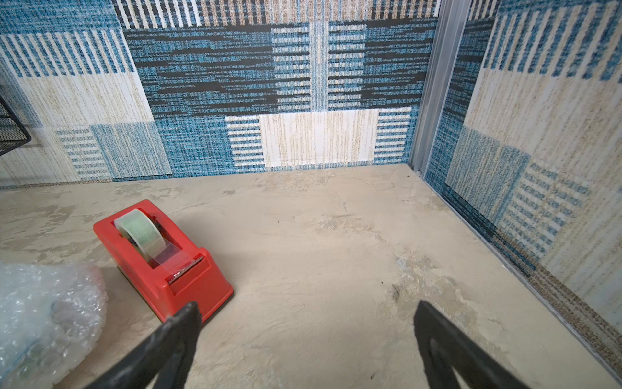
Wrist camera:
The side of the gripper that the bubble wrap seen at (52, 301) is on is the left.
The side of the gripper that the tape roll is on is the left.
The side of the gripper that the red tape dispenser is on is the left.
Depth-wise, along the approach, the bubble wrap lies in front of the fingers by four centimetres.
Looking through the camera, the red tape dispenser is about nineteen centimetres away.
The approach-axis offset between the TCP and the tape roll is twelve centimetres.
